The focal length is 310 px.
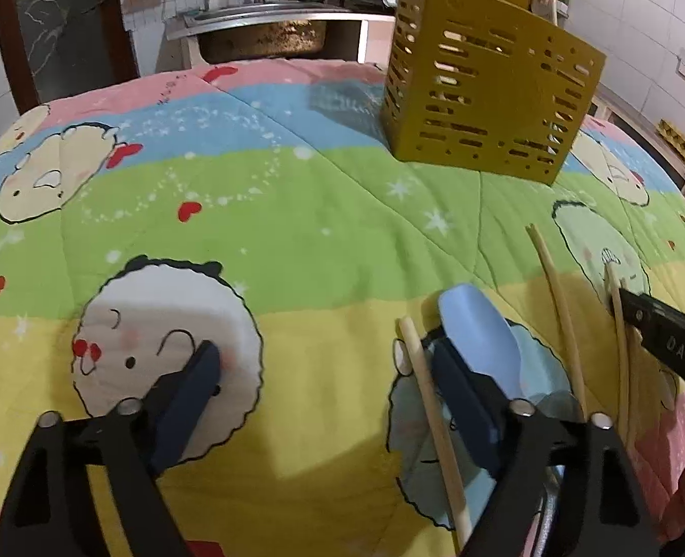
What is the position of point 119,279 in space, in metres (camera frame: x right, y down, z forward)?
(-0.111, 0.002, 0.128)

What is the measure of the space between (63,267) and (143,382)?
0.10 m

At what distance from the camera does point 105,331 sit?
112 millimetres

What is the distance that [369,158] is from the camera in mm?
198

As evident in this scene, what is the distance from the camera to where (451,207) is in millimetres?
180

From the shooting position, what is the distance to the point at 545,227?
178 mm

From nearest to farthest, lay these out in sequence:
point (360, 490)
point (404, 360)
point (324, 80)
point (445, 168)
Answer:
point (360, 490), point (404, 360), point (445, 168), point (324, 80)

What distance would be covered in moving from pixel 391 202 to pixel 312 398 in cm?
11.7

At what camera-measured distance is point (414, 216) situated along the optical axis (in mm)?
172

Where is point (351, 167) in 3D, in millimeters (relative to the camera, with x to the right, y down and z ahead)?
(6, -70, 190)

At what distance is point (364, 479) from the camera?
9.6 cm

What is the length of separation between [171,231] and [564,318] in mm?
216

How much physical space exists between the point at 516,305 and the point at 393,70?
0.19 m

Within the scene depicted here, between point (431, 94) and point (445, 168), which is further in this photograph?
point (445, 168)

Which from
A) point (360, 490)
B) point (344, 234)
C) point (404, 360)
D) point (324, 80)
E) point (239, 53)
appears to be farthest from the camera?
point (239, 53)

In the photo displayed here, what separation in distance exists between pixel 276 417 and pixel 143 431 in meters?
0.05

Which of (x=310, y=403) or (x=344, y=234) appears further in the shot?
(x=344, y=234)

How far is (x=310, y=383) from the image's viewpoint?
115mm

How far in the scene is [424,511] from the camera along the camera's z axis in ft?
0.29

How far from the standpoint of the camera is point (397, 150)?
0.664 ft

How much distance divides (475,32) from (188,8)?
1399mm

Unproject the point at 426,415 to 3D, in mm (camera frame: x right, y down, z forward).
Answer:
(33, 53, 111)
